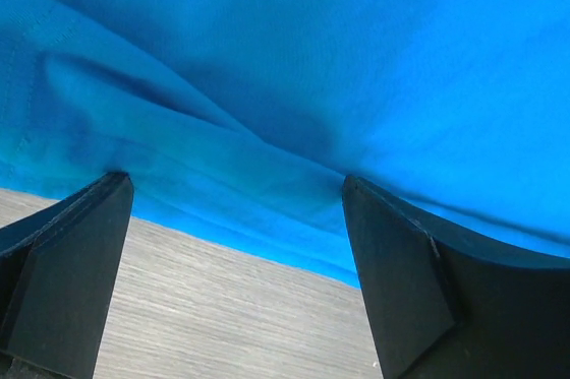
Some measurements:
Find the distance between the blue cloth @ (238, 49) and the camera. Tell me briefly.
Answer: It's 14.0 cm away.
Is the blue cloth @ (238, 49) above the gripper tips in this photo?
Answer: Yes.
